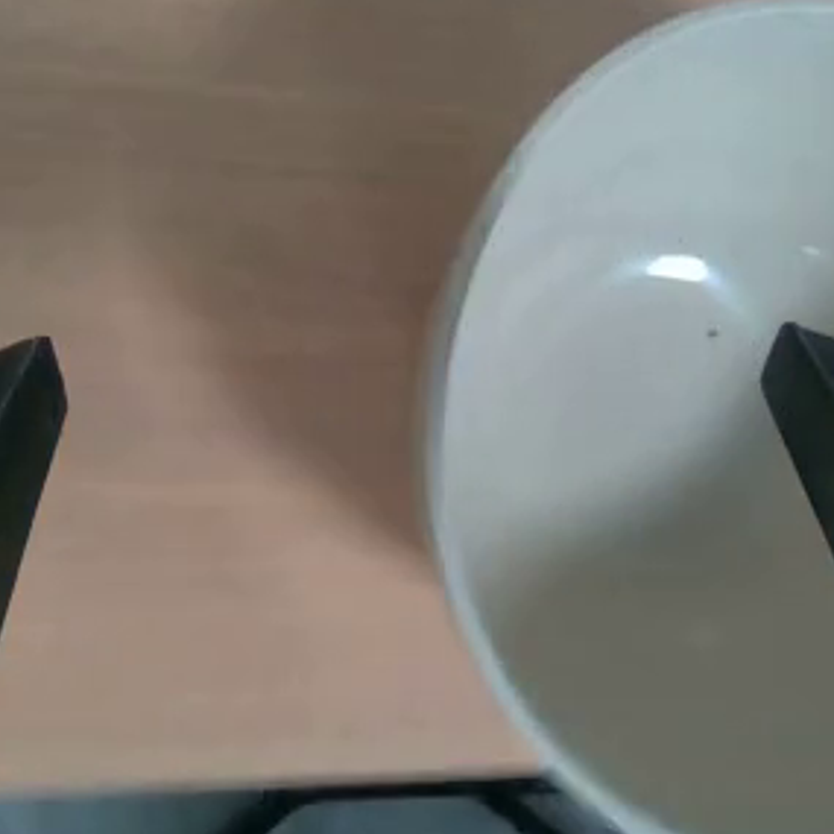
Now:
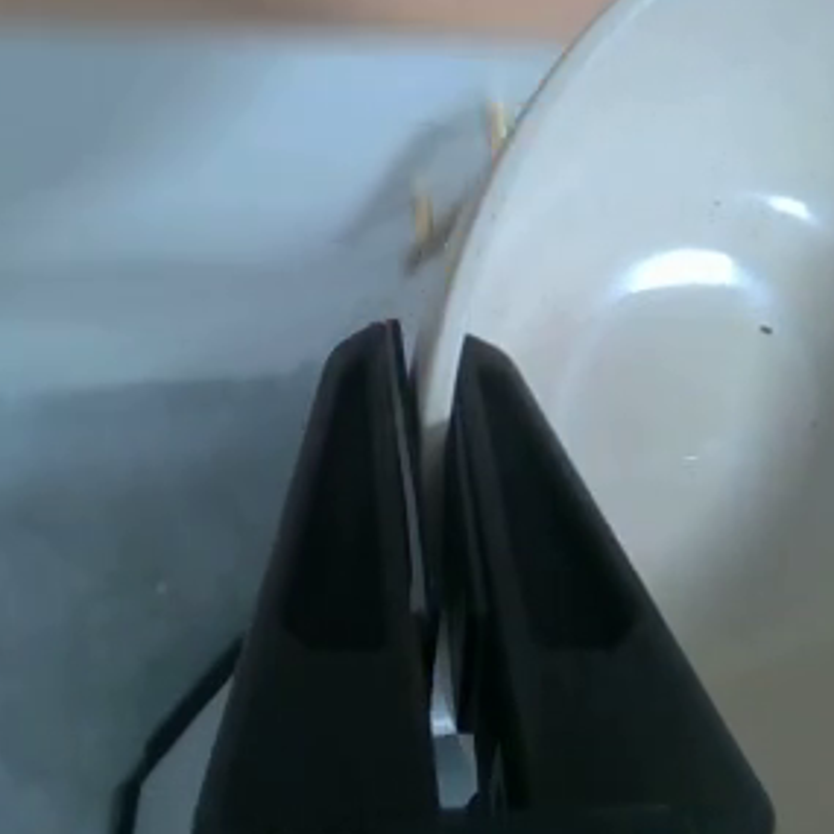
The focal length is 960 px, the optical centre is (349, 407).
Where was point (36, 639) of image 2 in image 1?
hidden
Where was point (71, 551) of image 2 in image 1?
hidden
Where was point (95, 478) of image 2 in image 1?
hidden
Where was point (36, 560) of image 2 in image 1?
hidden
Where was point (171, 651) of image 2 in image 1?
hidden
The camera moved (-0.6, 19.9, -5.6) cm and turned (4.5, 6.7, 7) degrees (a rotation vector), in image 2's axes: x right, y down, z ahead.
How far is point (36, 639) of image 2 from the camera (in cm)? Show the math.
Match in image 1: hidden, so can't triangulate
Depth by eye ≈ 93.1 cm
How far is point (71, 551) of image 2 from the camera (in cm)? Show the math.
Match in image 1: hidden, so can't triangulate
Depth by eye ≈ 93.8 cm
